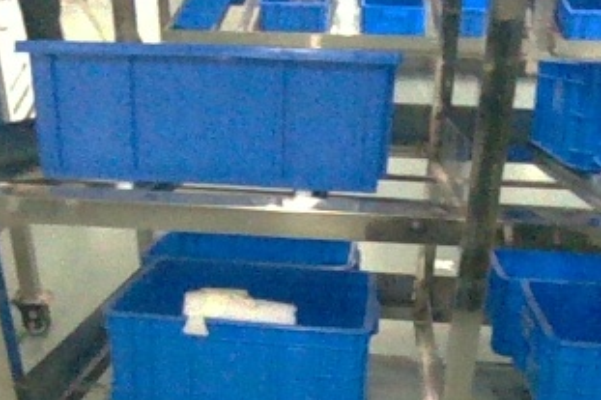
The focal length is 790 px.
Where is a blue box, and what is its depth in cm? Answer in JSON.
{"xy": [250, 370], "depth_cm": 123.2}
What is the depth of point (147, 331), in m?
1.22
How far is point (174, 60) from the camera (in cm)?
95.8
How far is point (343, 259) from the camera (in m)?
1.65
